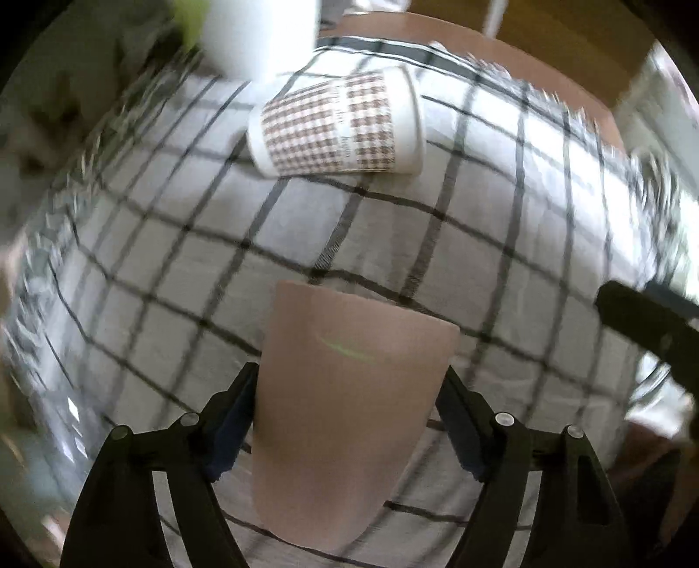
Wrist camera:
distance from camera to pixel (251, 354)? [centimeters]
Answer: It's about 14.4 centimeters away.
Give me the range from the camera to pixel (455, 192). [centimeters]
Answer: 15.8 centimeters, roughly.
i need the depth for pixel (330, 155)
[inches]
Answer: Somewhere near 5.1 inches.
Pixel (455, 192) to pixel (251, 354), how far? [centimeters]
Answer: It's about 16.3 centimeters.
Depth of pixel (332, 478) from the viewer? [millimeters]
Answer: Somewhere near 76 millimeters.
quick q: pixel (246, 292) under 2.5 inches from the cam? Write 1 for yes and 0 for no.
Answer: 0
